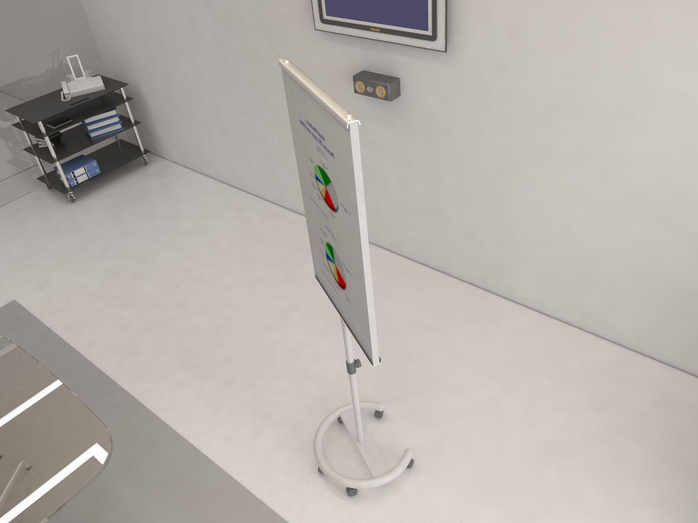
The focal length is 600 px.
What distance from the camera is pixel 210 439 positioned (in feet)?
11.4

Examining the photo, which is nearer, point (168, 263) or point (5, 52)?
point (168, 263)

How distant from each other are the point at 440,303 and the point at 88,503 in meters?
2.47

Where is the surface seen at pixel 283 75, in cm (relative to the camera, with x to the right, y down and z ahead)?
(-25, -71, 231)

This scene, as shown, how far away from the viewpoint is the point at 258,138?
5116 mm

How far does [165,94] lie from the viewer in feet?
18.8

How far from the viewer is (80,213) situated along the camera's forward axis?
5653mm

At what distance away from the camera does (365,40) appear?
12.5ft

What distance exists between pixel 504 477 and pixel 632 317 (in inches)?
50.1

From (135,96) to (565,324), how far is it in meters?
4.66

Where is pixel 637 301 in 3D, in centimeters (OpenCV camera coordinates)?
(168, 23, 351)

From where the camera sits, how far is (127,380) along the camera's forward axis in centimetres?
391

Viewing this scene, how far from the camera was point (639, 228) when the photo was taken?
326 cm

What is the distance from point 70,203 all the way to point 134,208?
71 centimetres

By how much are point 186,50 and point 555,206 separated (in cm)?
337

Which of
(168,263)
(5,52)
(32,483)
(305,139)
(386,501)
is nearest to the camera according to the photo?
(305,139)

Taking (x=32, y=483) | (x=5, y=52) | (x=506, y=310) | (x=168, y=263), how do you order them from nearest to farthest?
(x=32, y=483) < (x=506, y=310) < (x=168, y=263) < (x=5, y=52)

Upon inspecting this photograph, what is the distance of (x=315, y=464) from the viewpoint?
10.8ft

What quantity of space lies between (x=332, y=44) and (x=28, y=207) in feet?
11.9

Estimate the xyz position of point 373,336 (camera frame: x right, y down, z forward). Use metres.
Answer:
(0.10, 0.29, 2.35)

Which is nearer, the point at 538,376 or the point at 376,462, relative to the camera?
the point at 376,462

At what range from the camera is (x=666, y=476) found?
120 inches

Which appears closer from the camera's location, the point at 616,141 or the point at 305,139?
the point at 305,139
